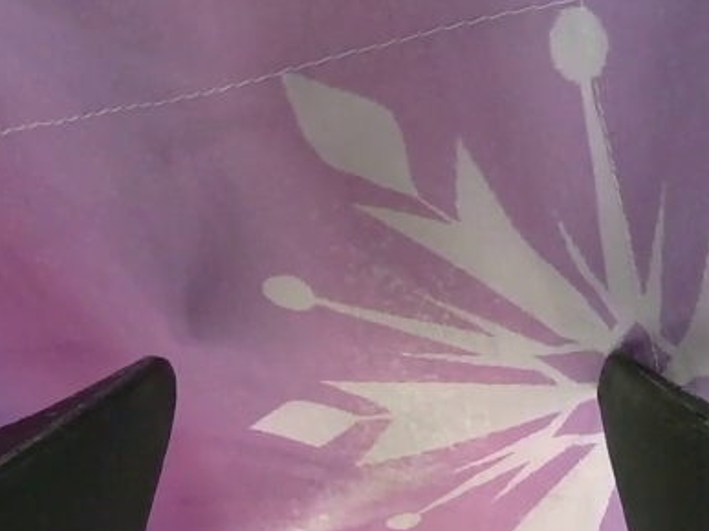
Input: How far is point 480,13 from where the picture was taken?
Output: About 98 millimetres
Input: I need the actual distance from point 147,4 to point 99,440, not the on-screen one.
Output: About 66 millimetres
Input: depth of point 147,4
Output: About 107 millimetres
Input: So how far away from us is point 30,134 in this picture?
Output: About 127 millimetres
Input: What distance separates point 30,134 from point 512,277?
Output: About 87 millimetres
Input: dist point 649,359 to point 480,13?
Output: About 72 millimetres
